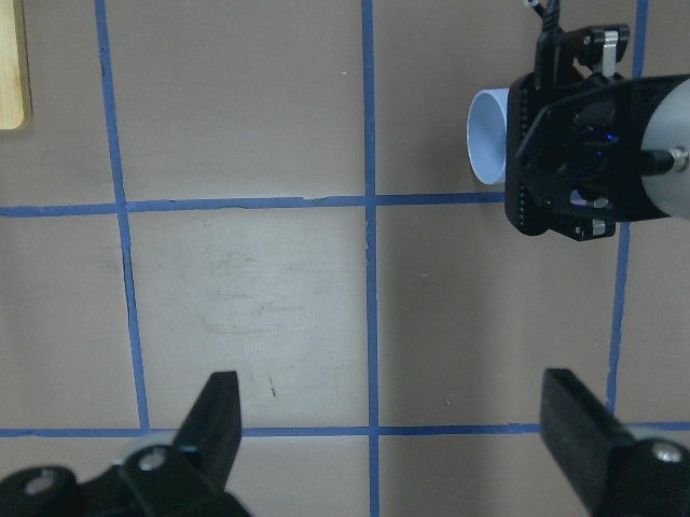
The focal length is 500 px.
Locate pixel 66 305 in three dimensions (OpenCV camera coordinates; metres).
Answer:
(-0.287, 0.048, 0.502)

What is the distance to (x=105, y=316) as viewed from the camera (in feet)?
1.651

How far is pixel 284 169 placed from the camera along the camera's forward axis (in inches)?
18.55

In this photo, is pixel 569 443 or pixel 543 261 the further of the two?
pixel 543 261

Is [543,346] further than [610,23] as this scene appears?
Yes

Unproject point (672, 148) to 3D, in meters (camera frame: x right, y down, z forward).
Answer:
(0.137, -0.047, 0.216)

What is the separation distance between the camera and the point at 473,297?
49.0cm

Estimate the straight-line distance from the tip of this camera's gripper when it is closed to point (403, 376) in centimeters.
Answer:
36.0

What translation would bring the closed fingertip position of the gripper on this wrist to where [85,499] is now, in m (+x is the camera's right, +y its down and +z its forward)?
(-0.063, 0.008, -0.063)

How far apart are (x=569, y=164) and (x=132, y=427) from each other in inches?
19.35

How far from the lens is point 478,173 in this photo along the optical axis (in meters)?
0.421

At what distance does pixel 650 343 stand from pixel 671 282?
6.2cm

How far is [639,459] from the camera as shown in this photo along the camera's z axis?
97 mm

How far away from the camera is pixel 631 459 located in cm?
9.8

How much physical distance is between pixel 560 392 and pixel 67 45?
1.654 feet

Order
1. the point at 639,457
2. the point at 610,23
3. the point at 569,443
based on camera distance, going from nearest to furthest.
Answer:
the point at 639,457
the point at 569,443
the point at 610,23

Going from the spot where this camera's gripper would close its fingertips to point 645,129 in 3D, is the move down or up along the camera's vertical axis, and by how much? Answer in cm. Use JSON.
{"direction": "up", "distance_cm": 9.7}

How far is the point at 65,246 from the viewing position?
0.490m

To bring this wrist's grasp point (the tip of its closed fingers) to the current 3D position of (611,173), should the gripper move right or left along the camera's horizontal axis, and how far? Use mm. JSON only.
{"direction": "right", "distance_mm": 112}

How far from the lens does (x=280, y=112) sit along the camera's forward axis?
46.1 cm

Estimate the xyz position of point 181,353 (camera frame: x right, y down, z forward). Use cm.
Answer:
(-17.4, 9.8, 50.9)

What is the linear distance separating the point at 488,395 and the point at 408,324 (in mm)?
111

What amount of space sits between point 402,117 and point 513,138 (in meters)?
0.178

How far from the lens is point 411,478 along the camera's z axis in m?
0.529

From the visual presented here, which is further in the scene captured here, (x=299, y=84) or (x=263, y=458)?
(x=263, y=458)

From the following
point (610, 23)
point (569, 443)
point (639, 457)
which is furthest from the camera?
point (610, 23)

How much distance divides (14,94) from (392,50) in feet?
1.130
